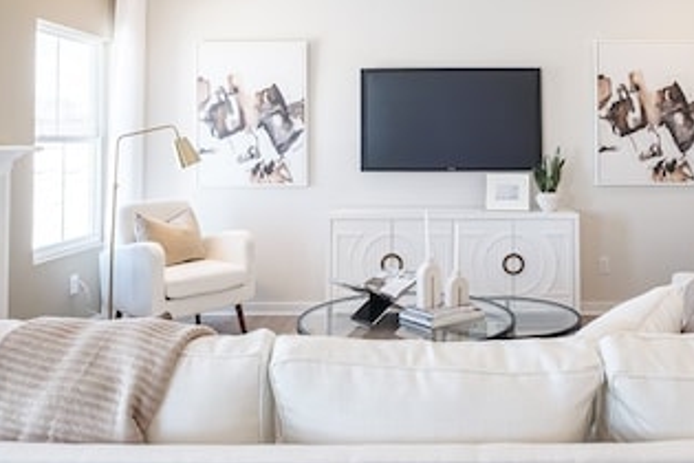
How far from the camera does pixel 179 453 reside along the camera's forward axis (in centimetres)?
101

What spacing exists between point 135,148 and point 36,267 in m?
1.01

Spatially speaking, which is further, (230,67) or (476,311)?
(230,67)

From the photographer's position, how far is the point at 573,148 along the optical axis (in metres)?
4.20

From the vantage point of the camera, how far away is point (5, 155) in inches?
131

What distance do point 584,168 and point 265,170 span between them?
2195 mm

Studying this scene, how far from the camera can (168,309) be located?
3.57 m

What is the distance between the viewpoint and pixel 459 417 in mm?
1023

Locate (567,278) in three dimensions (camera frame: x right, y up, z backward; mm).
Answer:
(1416, -298, -3960)

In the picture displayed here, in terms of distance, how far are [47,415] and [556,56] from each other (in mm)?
3899

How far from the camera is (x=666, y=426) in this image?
985 millimetres

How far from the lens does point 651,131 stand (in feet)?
13.4

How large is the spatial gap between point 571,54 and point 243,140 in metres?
2.33

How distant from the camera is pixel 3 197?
11.1 feet

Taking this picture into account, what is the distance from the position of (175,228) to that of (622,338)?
319 centimetres

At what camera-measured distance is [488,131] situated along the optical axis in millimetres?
4237

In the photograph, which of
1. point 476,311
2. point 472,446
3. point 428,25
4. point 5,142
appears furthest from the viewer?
point 428,25

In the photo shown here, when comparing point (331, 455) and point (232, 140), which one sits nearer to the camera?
point (331, 455)

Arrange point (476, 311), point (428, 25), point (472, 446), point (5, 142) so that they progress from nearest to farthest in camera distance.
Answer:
1. point (472, 446)
2. point (476, 311)
3. point (5, 142)
4. point (428, 25)

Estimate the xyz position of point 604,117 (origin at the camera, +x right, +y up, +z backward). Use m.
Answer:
(1.76, 0.77, -4.11)

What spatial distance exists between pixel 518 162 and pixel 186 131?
7.58 feet

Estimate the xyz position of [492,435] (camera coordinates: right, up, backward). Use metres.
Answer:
(0.24, -0.32, -1.02)
